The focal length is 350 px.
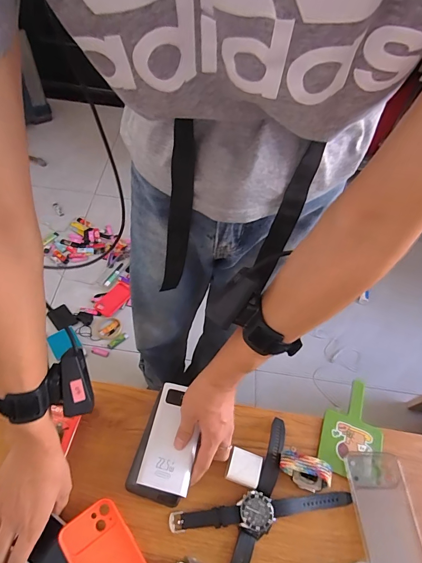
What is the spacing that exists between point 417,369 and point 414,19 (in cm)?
142.2

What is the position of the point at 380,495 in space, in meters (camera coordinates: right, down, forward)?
(0.238, 0.309, 0.505)

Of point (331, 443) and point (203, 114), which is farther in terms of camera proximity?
point (331, 443)

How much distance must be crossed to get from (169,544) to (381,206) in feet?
1.488

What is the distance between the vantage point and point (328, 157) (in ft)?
1.413

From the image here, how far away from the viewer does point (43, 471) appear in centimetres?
35.8

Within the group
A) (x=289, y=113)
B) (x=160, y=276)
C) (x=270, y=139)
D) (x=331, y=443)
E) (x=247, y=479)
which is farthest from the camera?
(x=160, y=276)

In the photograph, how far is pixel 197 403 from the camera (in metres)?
0.429

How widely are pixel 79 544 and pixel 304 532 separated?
29.5 cm

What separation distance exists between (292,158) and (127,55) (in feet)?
0.724

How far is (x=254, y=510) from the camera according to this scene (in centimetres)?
44.2

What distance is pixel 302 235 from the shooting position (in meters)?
0.541

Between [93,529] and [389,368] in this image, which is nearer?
[93,529]

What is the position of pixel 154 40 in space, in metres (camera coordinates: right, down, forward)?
(-0.038, -0.151, 0.231)

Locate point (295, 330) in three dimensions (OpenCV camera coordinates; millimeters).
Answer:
(83, 52, 363)

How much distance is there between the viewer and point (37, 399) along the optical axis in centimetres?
32.8

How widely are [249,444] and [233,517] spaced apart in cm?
9.8

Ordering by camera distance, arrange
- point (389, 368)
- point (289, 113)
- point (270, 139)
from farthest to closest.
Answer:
1. point (389, 368)
2. point (270, 139)
3. point (289, 113)

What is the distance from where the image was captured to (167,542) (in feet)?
1.378

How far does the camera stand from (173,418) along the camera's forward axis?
477 millimetres

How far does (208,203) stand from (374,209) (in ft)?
0.668

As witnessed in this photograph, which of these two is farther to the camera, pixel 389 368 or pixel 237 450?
pixel 389 368

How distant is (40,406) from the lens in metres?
0.333
